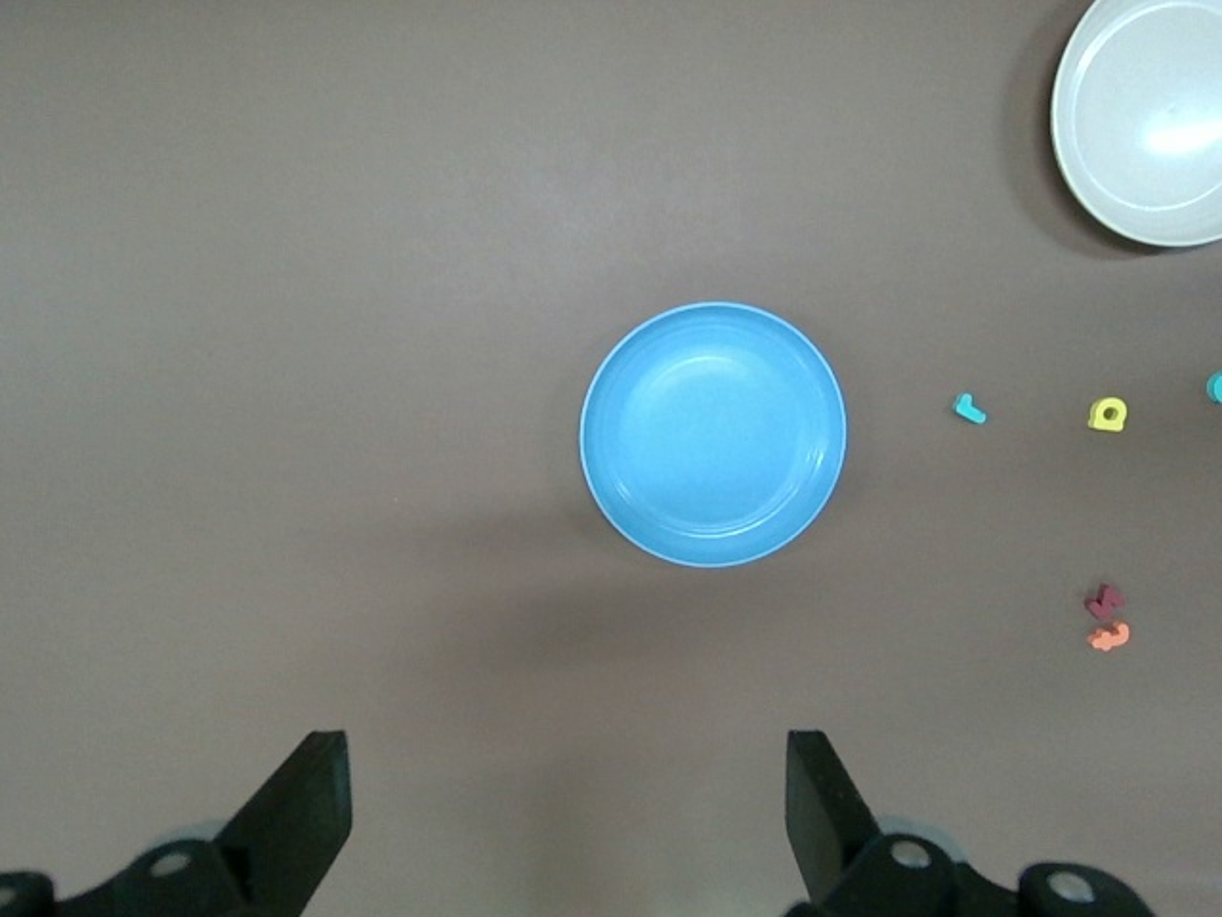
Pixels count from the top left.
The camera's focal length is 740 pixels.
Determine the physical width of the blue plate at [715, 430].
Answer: ~7.7 inches.
